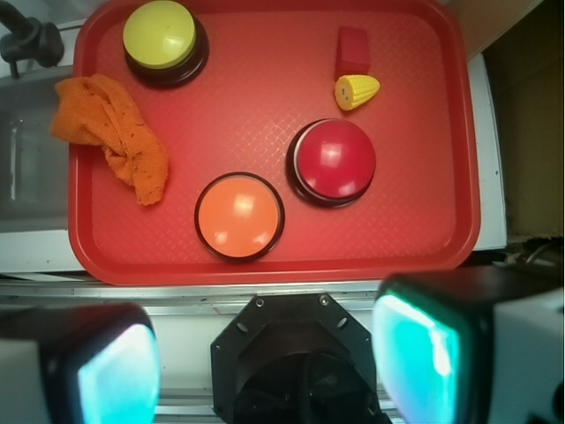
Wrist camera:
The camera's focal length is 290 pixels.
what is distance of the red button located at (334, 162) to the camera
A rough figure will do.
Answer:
26 centimetres
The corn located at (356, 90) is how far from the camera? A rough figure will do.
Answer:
26 centimetres
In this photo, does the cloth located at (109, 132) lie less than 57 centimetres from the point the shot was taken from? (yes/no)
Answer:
Yes
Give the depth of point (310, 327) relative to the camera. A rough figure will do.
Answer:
25 centimetres
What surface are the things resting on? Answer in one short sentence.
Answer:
They are resting on a red tray.
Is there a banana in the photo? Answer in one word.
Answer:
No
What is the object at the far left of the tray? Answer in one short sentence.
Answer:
It is a crumpled orange cloth.
